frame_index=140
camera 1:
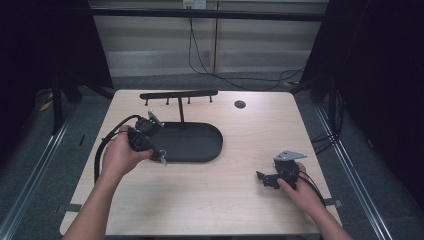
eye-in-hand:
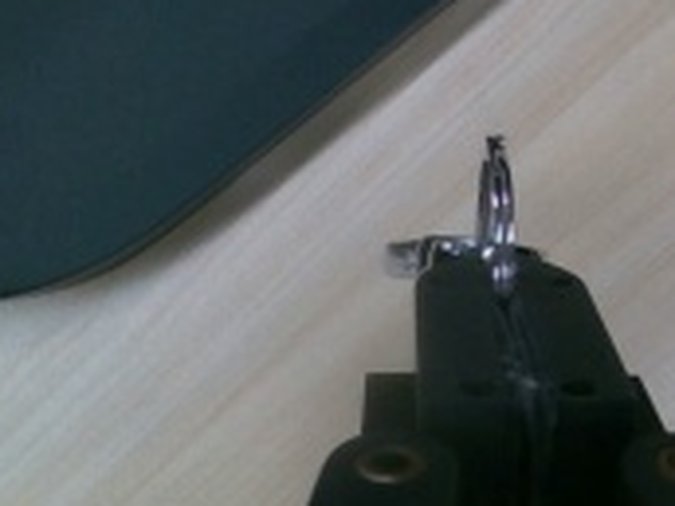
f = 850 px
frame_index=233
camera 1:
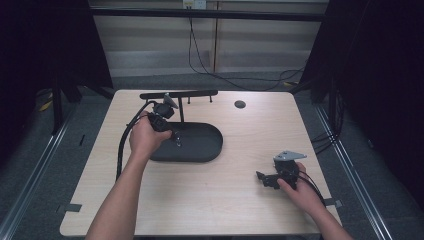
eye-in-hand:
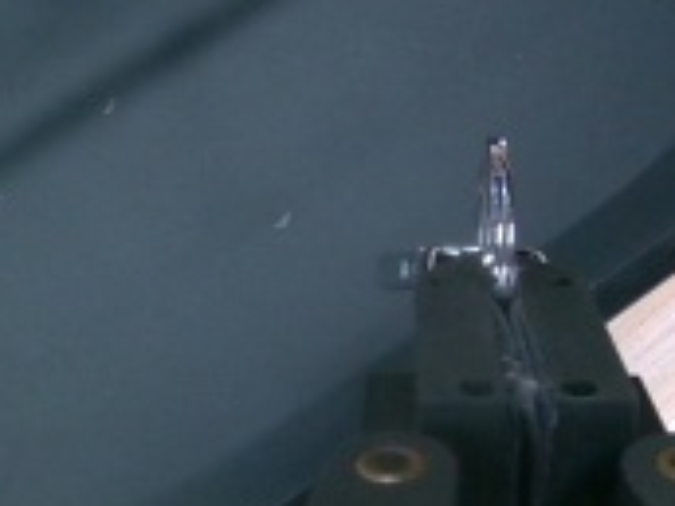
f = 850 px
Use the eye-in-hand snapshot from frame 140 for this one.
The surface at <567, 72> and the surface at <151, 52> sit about 10.7 cm from each other.
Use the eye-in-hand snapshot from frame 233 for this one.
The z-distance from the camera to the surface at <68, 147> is 20.3 cm.
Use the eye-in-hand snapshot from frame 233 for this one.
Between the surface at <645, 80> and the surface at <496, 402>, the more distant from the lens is the surface at <645, 80>.
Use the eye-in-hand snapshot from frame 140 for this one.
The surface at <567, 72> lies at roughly 22.4 cm from the camera.
